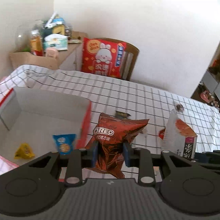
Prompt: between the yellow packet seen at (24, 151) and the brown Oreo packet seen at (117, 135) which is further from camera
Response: yellow packet

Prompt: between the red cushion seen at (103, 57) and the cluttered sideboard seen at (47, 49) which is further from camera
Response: red cushion

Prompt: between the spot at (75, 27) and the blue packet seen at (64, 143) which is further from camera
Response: spot at (75, 27)

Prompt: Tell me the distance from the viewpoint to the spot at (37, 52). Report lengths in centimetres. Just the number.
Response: 55.0

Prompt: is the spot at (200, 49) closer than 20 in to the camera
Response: No.

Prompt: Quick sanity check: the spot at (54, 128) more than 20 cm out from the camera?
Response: Yes.

